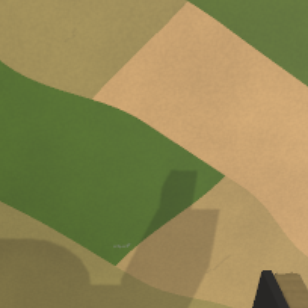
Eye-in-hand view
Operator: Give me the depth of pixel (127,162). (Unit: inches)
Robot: 6.3 inches
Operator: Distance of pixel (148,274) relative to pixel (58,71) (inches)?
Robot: 2.8 inches
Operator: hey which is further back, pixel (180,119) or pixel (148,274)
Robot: pixel (148,274)
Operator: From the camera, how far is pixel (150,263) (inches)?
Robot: 7.1 inches
